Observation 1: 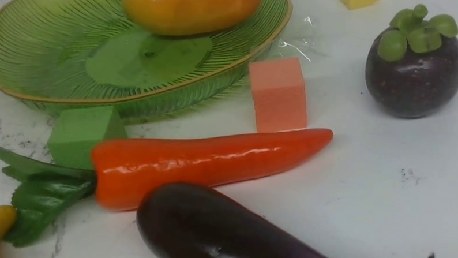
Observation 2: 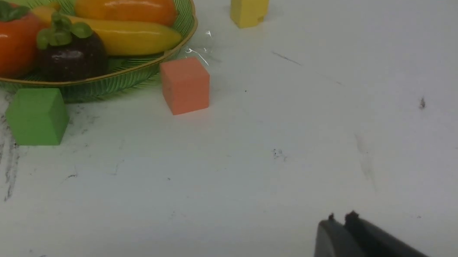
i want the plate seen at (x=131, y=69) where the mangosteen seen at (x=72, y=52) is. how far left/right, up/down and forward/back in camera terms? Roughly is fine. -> Left 0.05 metres, up 0.01 metres, back 0.00 metres.
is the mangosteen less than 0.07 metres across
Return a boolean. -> True
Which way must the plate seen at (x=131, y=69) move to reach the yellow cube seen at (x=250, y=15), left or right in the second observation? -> Right.
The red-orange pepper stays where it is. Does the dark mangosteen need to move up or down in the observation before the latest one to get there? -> Down.
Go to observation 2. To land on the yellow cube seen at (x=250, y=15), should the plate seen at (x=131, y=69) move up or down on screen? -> Up.
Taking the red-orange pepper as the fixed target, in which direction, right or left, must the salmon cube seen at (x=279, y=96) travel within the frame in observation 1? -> Left.
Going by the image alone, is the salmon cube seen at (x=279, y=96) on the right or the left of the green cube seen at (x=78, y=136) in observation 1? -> Right.
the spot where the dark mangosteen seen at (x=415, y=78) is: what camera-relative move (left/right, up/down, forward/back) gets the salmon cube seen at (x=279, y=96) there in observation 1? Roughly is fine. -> Right 0.08 metres, up 0.01 metres, back 0.01 metres.
